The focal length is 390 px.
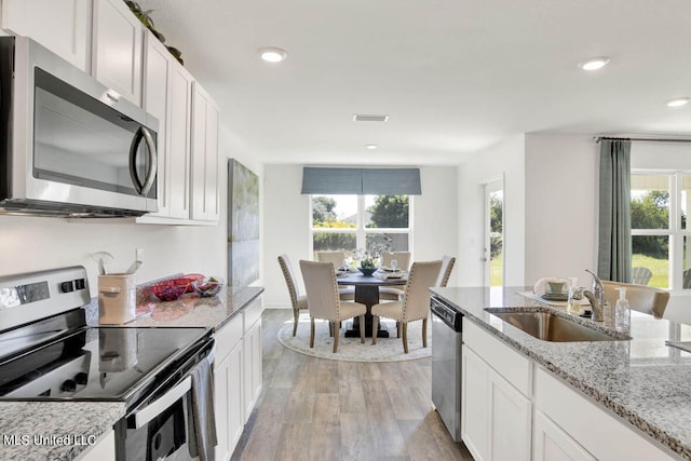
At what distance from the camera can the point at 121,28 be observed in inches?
60.0

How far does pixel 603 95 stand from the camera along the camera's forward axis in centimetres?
310

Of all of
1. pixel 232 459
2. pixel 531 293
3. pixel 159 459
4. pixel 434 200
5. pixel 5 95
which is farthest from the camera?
pixel 434 200

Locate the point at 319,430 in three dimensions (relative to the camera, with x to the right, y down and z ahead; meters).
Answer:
(-0.17, 1.31, 2.58)

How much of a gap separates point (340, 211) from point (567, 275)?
3461mm

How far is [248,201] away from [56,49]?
389cm

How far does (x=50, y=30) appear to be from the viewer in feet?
3.74

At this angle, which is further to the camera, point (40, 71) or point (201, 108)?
point (201, 108)

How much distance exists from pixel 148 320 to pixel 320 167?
4.75 meters

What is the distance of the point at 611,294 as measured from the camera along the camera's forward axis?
2.70m

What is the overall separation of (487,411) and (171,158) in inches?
77.8

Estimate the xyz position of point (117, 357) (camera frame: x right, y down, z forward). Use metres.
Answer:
(-0.78, 0.43, 1.34)

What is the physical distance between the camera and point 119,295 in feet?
5.81

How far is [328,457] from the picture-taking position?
7.47 ft

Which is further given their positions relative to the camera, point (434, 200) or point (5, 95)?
point (434, 200)

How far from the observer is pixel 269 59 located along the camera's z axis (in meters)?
2.41

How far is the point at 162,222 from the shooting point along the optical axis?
1980mm

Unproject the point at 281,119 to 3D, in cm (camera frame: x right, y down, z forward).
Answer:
(-61, -106, 377)

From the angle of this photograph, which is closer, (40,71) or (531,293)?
(40,71)

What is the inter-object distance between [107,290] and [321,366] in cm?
236

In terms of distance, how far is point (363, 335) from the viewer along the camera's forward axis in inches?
173

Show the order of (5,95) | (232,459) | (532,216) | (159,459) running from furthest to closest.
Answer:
(532,216) → (232,459) → (159,459) → (5,95)

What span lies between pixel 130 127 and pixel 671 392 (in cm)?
192
